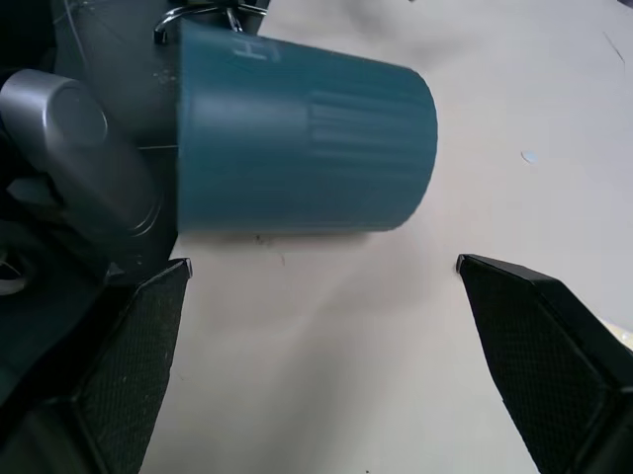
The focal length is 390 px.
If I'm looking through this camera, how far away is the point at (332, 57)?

approximately 5.8 inches

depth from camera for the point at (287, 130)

approximately 5.1 inches

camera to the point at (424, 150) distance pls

approximately 6.0 inches

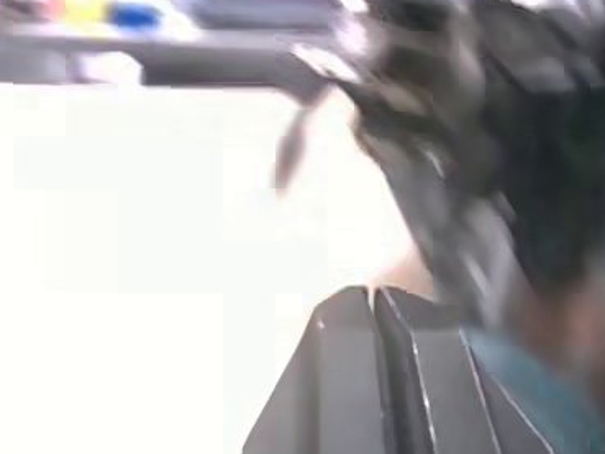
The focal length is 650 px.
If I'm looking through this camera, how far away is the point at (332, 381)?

approximately 2.7 inches

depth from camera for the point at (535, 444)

approximately 2.5 inches

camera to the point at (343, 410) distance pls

approximately 2.6 inches

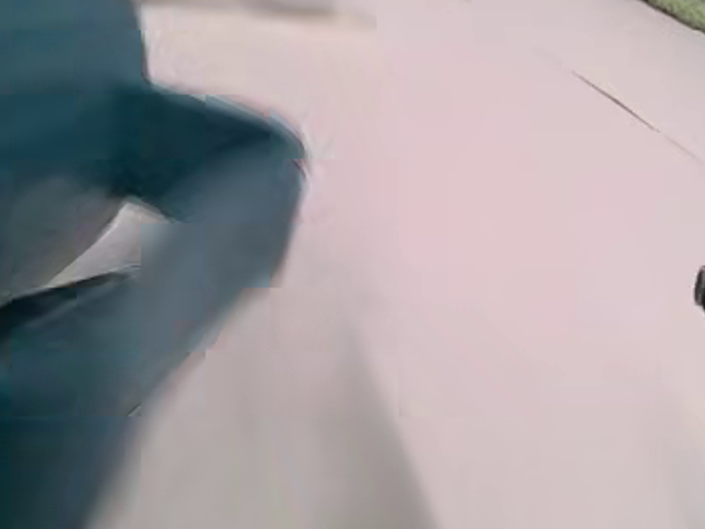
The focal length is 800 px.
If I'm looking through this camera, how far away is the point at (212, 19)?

approximately 10.1 inches

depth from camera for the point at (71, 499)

approximately 2.8 inches

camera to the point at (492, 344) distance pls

approximately 7.5 inches

